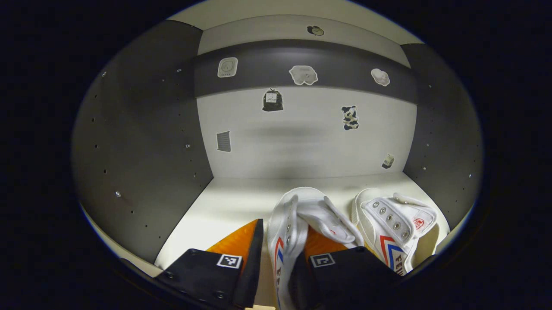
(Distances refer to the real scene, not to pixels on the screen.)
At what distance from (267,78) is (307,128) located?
0.408ft

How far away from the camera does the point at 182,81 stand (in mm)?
161

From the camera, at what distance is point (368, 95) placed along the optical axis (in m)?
0.194

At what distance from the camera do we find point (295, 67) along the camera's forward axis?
0.182 metres

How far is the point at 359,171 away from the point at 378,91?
20.8 centimetres

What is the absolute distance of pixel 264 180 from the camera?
293 millimetres

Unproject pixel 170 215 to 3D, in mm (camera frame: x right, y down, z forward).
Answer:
(-158, 97, 145)

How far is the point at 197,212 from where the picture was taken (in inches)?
7.49

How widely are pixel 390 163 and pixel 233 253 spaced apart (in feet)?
1.246

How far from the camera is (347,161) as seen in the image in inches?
10.58

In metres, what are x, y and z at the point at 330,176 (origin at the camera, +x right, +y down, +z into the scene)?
(0.122, 0.045, 0.287)

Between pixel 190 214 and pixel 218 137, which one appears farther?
pixel 218 137

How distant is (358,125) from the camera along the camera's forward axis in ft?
0.749

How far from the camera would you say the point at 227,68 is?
0.183 m

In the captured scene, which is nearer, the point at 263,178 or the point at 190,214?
the point at 190,214

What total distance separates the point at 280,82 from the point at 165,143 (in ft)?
0.693

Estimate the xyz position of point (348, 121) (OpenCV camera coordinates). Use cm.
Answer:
(13.7, -8.0, 22.6)

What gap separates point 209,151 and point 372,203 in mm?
312

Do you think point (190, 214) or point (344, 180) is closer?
point (190, 214)

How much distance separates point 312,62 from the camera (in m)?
0.173

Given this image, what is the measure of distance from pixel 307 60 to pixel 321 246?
0.916 ft
